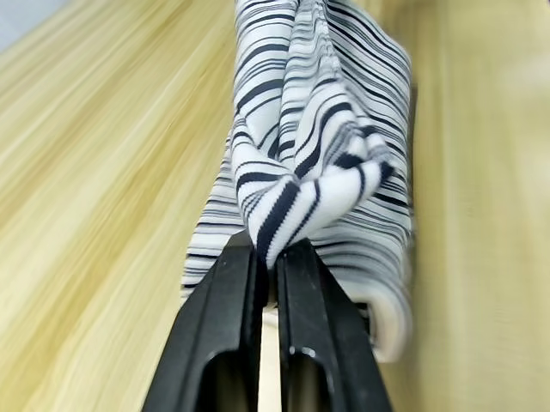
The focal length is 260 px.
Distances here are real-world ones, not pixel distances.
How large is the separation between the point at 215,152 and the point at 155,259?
11.2 centimetres

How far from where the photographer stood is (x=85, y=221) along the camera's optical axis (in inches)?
9.19

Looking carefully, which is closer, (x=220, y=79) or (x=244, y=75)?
(x=244, y=75)

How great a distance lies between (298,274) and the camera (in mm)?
65

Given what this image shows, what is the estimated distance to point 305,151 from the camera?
0.321 ft

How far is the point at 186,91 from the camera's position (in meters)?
0.315

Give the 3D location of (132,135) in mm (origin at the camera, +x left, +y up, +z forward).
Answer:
(161, 95, 291)

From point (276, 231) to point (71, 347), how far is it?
18.9 cm

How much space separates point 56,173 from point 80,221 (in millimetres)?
95

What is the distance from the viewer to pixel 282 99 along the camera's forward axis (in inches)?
4.63

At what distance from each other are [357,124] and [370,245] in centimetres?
5.9

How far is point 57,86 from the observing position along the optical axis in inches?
16.40

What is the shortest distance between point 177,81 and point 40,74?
343 millimetres

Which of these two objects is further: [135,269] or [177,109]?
[177,109]

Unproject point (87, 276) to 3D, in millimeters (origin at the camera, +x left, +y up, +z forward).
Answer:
(147, -44, 201)

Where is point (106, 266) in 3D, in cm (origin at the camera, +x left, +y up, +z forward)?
(13.3, -3.6, 20.3)

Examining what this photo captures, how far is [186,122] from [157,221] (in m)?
0.125

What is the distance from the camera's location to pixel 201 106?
29.2cm

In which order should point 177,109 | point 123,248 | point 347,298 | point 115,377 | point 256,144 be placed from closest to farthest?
point 347,298
point 256,144
point 115,377
point 123,248
point 177,109

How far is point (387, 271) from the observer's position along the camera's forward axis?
0.115 metres

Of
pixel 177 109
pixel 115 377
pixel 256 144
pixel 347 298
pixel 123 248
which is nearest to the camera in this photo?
pixel 347 298

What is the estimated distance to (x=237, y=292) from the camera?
0.200ft

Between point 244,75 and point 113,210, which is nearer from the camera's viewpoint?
point 244,75
